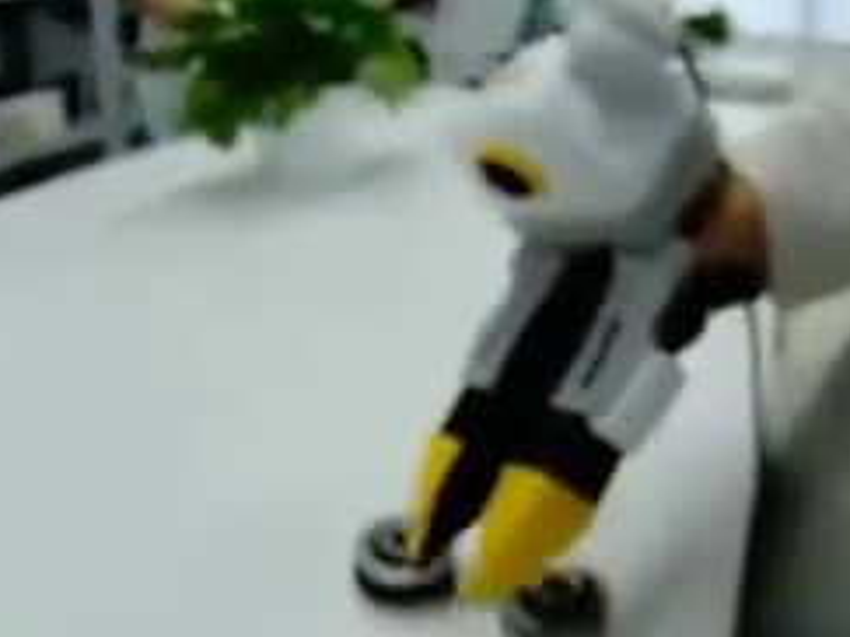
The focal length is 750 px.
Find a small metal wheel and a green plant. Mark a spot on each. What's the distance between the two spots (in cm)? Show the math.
Small metal wheel: at (561, 614), depth ≈ 25.5 cm
Green plant: at (264, 47), depth ≈ 79.7 cm
Gap across the image ≈ 57.6 cm
Depth gap = 79.7 − 25.5 = 54.2 cm
Straight-line distance = √(gap across the image² + depth gap²) = √(57.6² + 54.2²) = 79.1 cm
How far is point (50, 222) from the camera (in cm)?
84.0
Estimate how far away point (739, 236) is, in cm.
26.4
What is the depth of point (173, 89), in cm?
130.8
